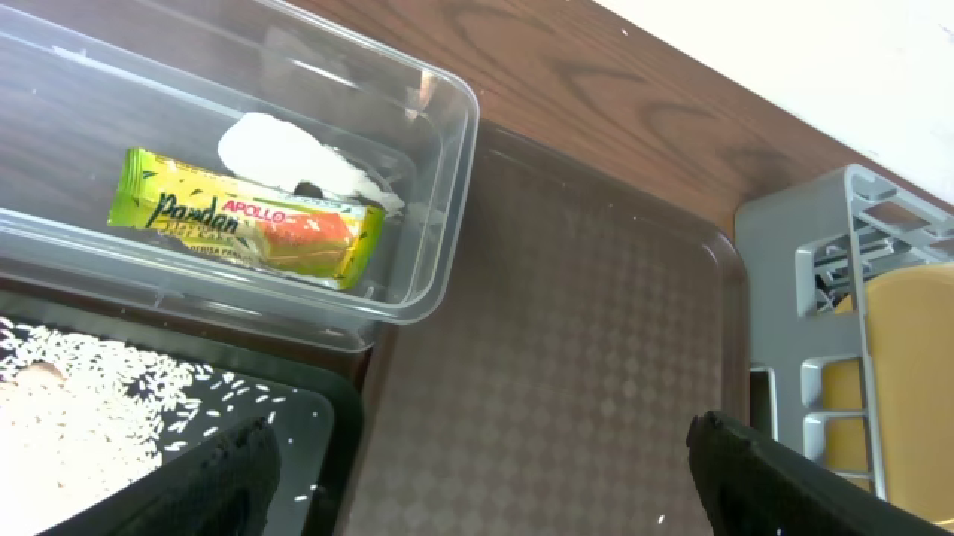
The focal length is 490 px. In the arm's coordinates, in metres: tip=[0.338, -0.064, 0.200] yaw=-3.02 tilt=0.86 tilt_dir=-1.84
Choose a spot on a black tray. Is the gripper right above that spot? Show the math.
Black tray: at (322, 432)
Where the gripper would land: (331, 430)
Offset right in the picture ≈ -0.004 m
Offset up in the picture ≈ -0.002 m
Picture right, in the arm's axes = (cos(yaw), sin(yaw)) = (cos(-3.02), sin(-3.02)) = (-0.993, -0.121)
Picture up, in the arm's axes = (-sin(yaw), cos(yaw)) = (0.121, -0.993)
Move = offset right × picture right + offset up × picture up = -0.004 × (-0.993, -0.121) + (-0.002) × (0.121, -0.993) = (0.004, 0.002) m
Target = tip + move = (0.338, -0.064) + (0.004, 0.002) = (0.342, -0.062) m
Length of the move = √(0.004² + 0.002²) = 0.004 m
Lined up (within 0.02 m)? 0.004 < 0.02, so yes
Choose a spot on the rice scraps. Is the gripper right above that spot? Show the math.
Rice scraps: at (90, 410)
Where the gripper would land: (331, 430)
Offset right in the picture ≈ -0.115 m
Offset up in the picture ≈ 0.008 m
Picture right, in the arm's axes = (cos(yaw), sin(yaw)) = (cos(-3.02), sin(-3.02)) = (-0.993, -0.121)
Picture up, in the arm's axes = (-sin(yaw), cos(yaw)) = (0.121, -0.993)
Move = offset right × picture right + offset up × picture up = -0.115 × (-0.993, -0.121) + 0.008 × (0.121, -0.993) = (0.115, 0.006) m
Target = tip + move = (0.338, -0.064) + (0.115, 0.006) = (0.453, -0.058) m
Length of the move = √(0.115² + 0.006²) = 0.115 m
Lined up (within 0.02 m)? 0.115 ≥ 0.02, so no
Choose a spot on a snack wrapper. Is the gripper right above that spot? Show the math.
Snack wrapper: at (245, 221)
Where the gripper would land: (331, 430)
Offset right in the picture ≈ -0.061 m
Offset up in the picture ≈ 0.110 m
Picture right, in the arm's axes = (cos(yaw), sin(yaw)) = (cos(-3.02), sin(-3.02)) = (-0.993, -0.121)
Picture up, in the arm's axes = (-sin(yaw), cos(yaw)) = (0.121, -0.993)
Move = offset right × picture right + offset up × picture up = -0.061 × (-0.993, -0.121) + 0.110 × (0.121, -0.993) = (0.074, -0.102) m
Target = tip + move = (0.338, -0.064) + (0.074, -0.102) = (0.412, -0.166) m
Length of the move = √(0.074² + (-0.102)²) = 0.126 m
Lined up (within 0.02 m)? 0.126 ≥ 0.02, so no
